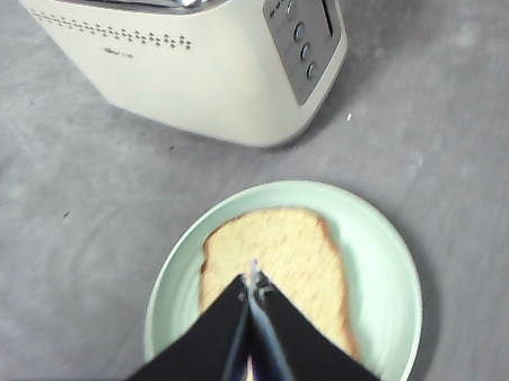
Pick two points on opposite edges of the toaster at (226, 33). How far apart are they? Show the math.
True size ≈ 25.7 cm
Edges: (46, 33), (345, 33)
Apparent size = 345 - 46 = 299 px
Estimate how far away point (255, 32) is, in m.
0.339
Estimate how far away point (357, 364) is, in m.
0.087
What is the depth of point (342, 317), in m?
0.350
